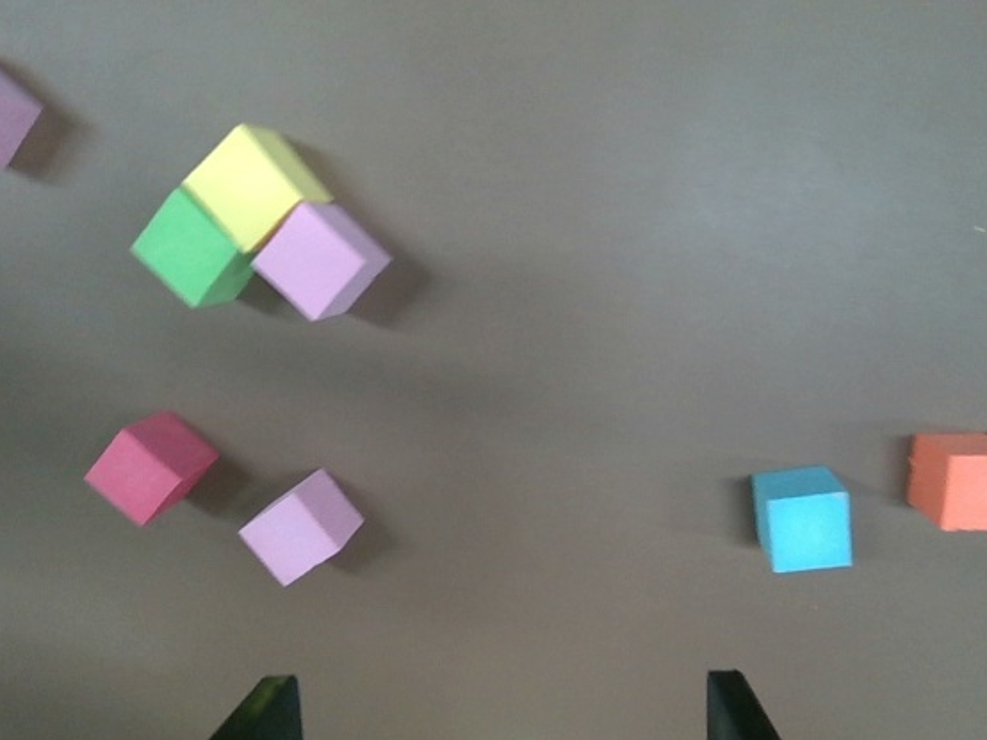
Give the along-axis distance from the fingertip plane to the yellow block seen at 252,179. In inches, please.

13.4 in

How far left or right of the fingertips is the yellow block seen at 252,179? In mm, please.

195 mm left

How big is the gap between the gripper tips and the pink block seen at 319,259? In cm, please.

40.1 cm

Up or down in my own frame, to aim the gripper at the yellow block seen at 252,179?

up

